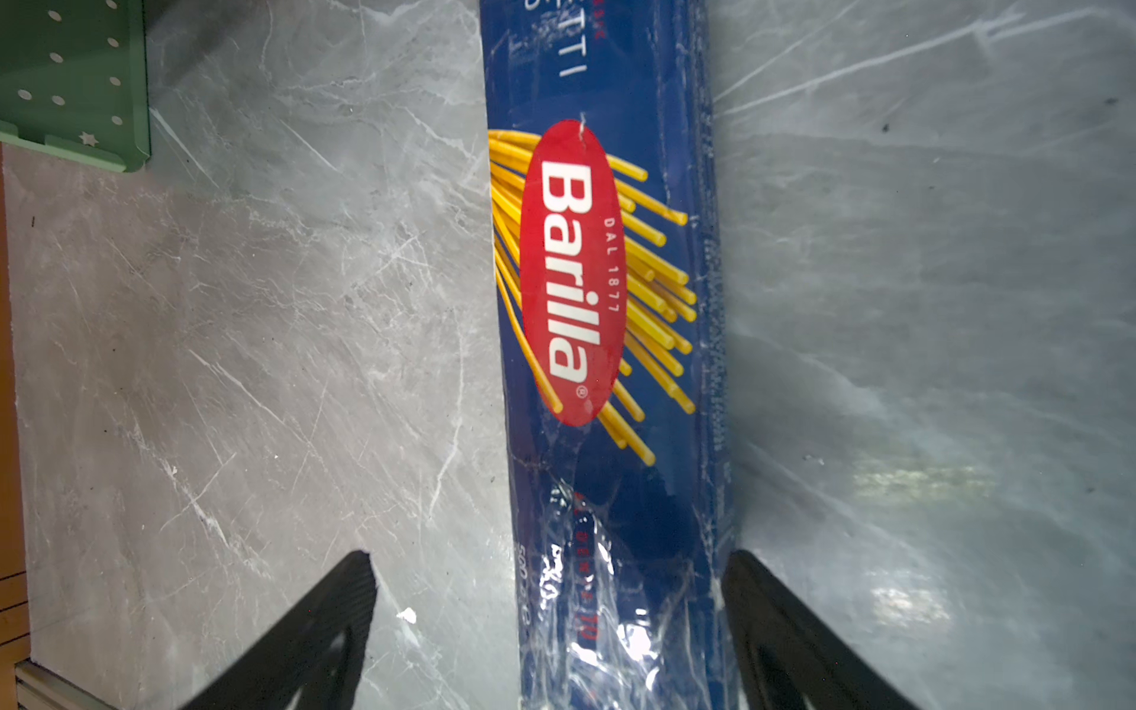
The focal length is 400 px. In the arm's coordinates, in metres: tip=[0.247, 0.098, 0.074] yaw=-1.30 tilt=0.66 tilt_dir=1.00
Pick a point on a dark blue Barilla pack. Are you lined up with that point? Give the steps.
Dark blue Barilla pack: at (608, 308)
Spot straight below the gripper: (582, 535)
Offset right in the picture ≈ 0.007 m
Offset up in the picture ≈ 0.059 m
Picture right, in the arm's axes = (cos(yaw), sin(yaw)) = (cos(-1.30), sin(-1.30)) = (0.267, -0.964)
Picture up, in the arm's axes = (-sin(yaw), cos(yaw)) = (0.964, 0.267)
Move = offset right × picture right + offset up × picture up = 0.007 × (0.267, -0.964) + 0.059 × (0.964, 0.267) = (0.059, 0.009) m
Target = tip + move = (0.247, 0.098) + (0.059, 0.009) = (0.306, 0.107) m
Length of the move = √(0.059² + 0.009²) = 0.060 m
Lined up (within 0.02 m)? 0.060 ≥ 0.02, so no
